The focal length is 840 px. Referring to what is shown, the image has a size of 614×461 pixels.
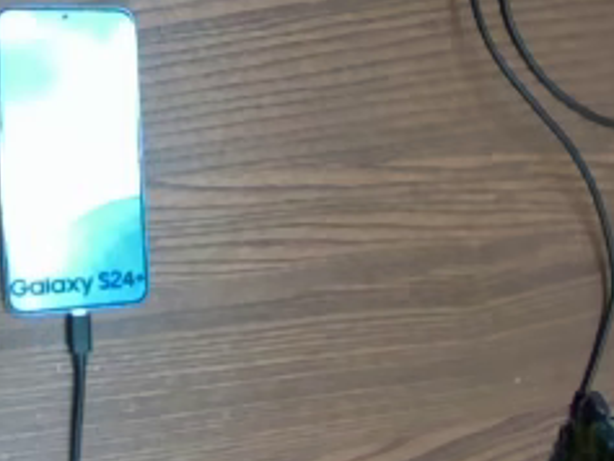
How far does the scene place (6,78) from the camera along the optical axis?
41.2 cm

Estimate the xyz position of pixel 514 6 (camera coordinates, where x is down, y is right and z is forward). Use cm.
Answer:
(-14.7, 13.3, 56.8)

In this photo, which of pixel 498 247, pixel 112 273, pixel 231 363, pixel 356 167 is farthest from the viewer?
pixel 498 247

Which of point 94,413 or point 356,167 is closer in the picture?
point 94,413

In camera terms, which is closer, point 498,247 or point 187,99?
point 187,99

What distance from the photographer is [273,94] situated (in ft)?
1.603

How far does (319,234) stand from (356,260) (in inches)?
1.12

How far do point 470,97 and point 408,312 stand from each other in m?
0.141

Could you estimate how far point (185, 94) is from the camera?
0.464 metres

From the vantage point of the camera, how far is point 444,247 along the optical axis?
1.780ft

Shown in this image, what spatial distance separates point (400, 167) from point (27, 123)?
0.229 metres

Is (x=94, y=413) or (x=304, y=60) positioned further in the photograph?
(x=304, y=60)

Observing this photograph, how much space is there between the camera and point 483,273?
1.823 feet

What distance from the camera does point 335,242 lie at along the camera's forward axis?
50.8 centimetres

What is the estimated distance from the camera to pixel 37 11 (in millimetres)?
417

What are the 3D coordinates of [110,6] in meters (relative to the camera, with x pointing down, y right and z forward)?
(-0.122, -0.107, 0.442)

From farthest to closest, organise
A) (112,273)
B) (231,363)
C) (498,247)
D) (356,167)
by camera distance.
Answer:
1. (498,247)
2. (356,167)
3. (231,363)
4. (112,273)

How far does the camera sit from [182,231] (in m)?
0.464

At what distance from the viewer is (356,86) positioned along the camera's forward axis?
1.686 feet

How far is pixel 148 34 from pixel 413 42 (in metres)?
0.171

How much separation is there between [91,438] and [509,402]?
266mm

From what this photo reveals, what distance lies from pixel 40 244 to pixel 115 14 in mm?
129

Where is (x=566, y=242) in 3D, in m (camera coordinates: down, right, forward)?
(0.006, 0.164, 0.585)
